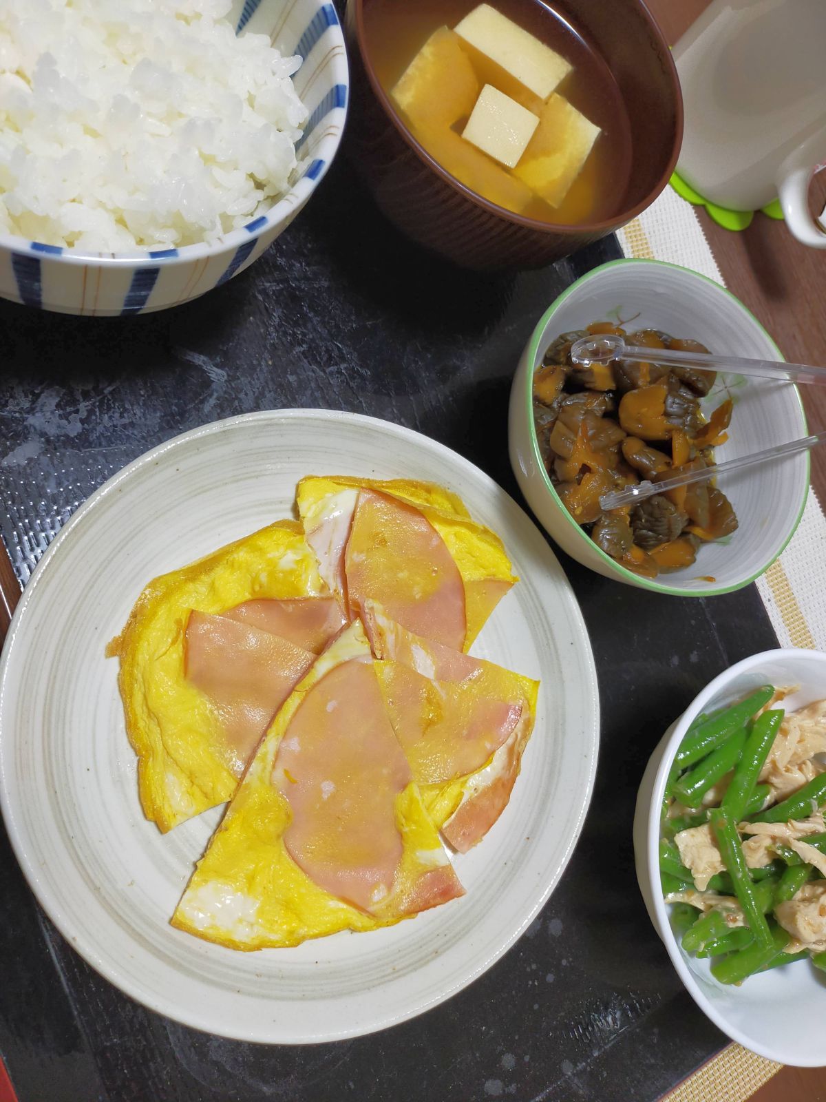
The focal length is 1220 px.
The camera sees the sliced ham at (343, 787) at a depth of 42.1 cm.
The fried egg at (322, 822) lies at roughly 42.0 cm from the camera.
Looking through the camera, the point at (18, 595) is about 40.9 cm away.
Comparing the white bowl with green rim at (747, 429) with the point at (25, 198), the nearer to the camera is the point at (25, 198).
The green bean at (740, 874) lies at roughly 44.3 cm from the camera.
